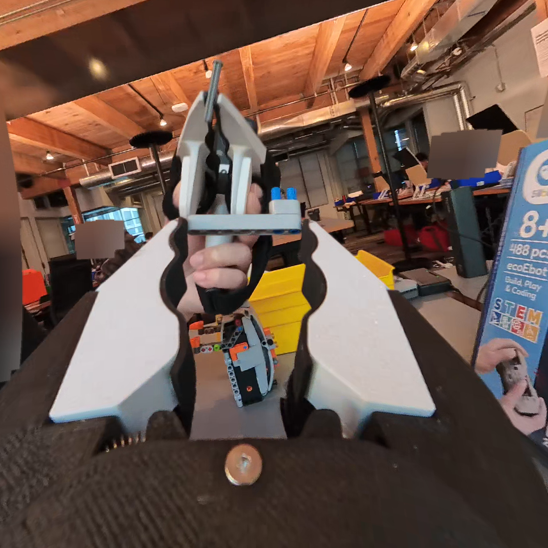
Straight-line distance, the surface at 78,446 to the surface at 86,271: 279.0cm.
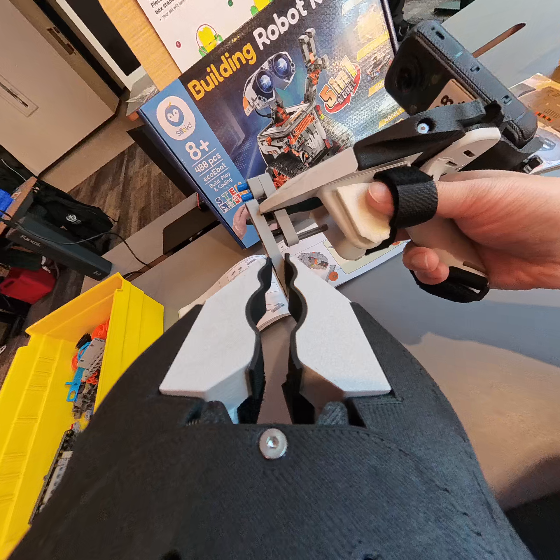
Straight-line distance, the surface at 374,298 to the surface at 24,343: 306.9cm.
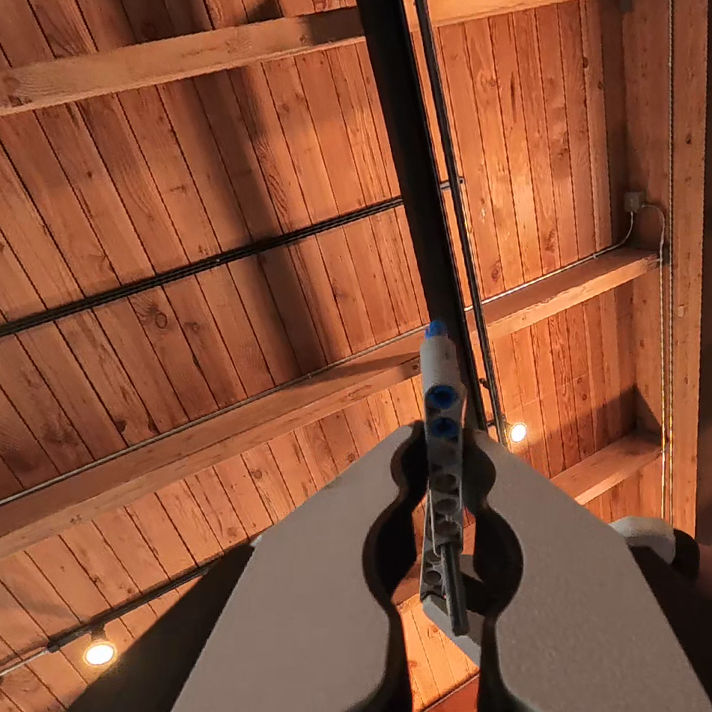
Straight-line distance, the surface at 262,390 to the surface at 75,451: 75.8cm.
